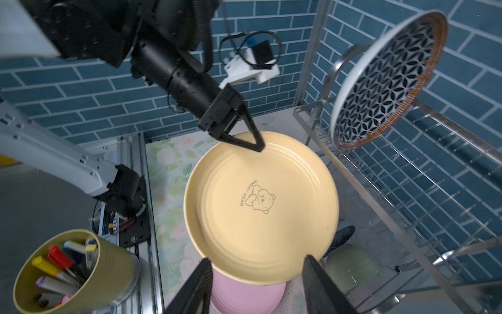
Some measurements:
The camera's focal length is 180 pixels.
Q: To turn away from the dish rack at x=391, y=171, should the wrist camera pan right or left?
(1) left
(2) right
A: 1
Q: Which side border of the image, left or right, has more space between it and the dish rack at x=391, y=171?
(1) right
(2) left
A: 2
